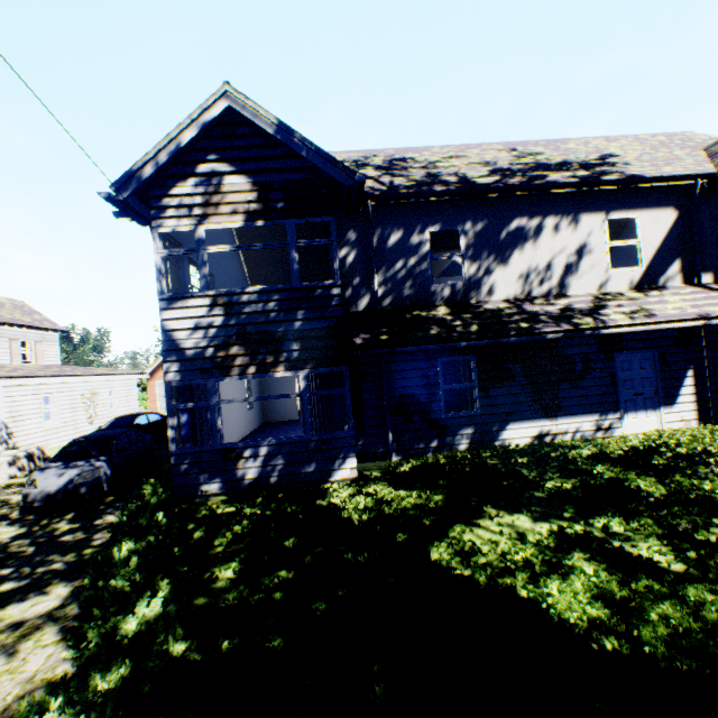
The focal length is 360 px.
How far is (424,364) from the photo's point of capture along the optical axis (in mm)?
9578

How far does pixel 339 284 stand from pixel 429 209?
355cm

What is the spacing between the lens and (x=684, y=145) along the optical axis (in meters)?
13.3

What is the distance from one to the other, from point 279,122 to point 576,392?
9920 mm

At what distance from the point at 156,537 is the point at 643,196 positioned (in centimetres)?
1398

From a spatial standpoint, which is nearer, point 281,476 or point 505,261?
point 281,476

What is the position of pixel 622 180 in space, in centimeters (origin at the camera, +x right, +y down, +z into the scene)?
(700, -476, 955)

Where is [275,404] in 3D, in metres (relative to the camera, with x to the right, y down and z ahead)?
(-4.47, 2.43, 19.19)

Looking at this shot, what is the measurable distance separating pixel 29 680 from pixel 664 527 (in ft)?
26.7

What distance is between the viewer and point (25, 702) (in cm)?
303

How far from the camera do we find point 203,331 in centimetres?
816

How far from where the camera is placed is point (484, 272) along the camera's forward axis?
9734mm

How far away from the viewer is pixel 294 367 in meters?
8.25

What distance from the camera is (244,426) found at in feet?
50.3

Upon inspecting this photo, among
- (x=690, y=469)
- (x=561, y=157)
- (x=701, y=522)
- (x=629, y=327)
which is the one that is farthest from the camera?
(x=561, y=157)

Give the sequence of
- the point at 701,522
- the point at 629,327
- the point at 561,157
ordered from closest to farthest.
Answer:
the point at 701,522
the point at 629,327
the point at 561,157

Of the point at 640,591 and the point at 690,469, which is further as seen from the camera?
the point at 690,469

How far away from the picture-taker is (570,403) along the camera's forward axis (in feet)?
32.1

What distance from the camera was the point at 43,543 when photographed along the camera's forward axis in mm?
7383

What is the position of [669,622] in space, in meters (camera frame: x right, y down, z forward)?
(3.13, 2.66, 3.62)

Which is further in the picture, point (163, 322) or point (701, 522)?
point (163, 322)

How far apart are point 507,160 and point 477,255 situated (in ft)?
16.1

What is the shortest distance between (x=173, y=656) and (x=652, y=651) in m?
4.70
